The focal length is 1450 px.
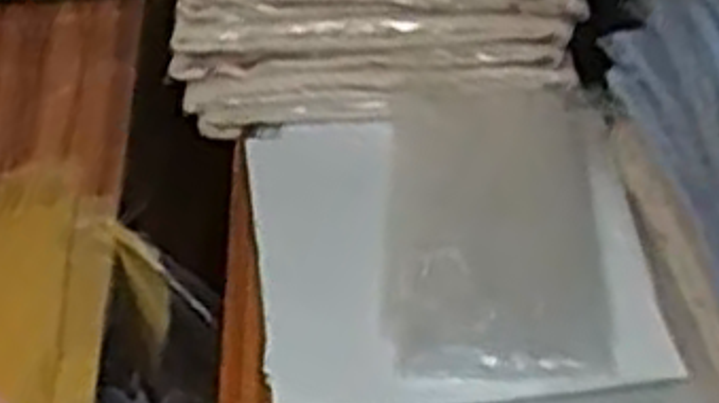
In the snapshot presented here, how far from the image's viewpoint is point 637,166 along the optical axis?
2.645ft

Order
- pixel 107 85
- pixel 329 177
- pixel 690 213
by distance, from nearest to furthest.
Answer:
pixel 690 213 < pixel 329 177 < pixel 107 85

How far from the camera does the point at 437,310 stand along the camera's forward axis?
745 millimetres

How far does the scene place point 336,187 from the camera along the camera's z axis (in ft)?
3.01

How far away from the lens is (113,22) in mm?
1139

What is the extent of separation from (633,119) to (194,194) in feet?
1.08

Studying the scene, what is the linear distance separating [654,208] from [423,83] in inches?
8.55

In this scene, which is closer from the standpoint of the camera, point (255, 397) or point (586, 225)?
point (255, 397)

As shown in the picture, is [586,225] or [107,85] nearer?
[586,225]

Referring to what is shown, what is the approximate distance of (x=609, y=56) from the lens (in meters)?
0.85

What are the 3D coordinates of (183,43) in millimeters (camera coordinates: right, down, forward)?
(-114, -102, 928)

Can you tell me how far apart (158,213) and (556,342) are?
0.40m

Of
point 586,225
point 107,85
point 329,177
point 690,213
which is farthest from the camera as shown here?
point 107,85

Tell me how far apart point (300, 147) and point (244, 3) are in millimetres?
101

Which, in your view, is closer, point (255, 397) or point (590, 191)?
point (255, 397)

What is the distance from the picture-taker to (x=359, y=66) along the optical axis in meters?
0.94

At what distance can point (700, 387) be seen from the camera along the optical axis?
2.334ft

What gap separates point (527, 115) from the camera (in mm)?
926

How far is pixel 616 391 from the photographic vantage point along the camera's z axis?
72.9 centimetres

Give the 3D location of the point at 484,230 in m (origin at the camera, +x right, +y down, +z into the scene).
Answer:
(0.069, 0.016, 0.803)

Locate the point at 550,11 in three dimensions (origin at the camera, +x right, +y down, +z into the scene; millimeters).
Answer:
(120, -120, 916)

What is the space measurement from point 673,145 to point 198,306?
303 millimetres

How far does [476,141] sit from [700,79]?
0.23 metres
